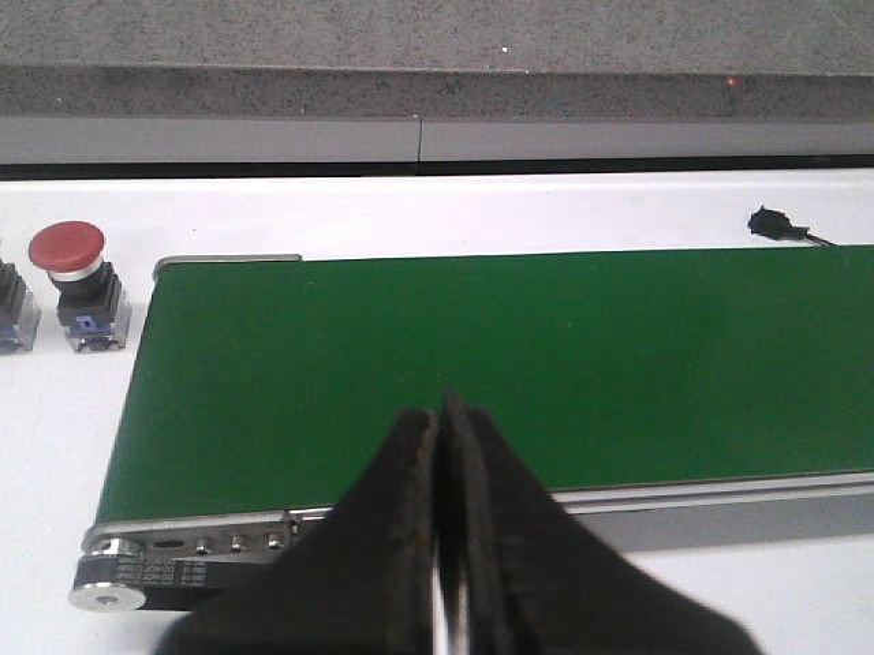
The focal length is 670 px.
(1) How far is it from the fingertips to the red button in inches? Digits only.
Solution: 12.7
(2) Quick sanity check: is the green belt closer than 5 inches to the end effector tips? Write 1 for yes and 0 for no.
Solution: 0
